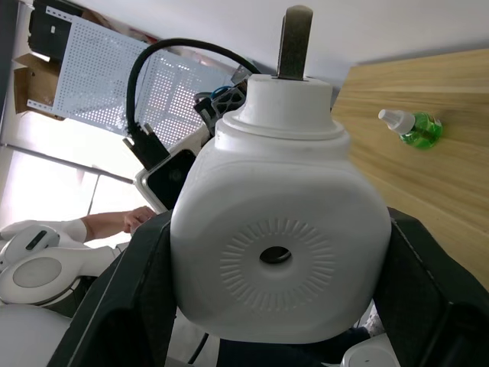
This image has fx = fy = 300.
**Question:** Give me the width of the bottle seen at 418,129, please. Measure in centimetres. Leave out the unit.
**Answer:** 4.0

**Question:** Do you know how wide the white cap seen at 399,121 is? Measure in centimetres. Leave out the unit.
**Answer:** 2.6

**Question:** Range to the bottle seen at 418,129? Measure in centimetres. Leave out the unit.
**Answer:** 37.9

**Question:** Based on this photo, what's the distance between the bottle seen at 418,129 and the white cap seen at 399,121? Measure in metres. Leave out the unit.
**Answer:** 0.026

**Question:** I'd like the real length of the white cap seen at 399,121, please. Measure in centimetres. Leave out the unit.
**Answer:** 4.5

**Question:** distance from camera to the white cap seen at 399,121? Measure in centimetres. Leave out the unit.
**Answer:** 37.9

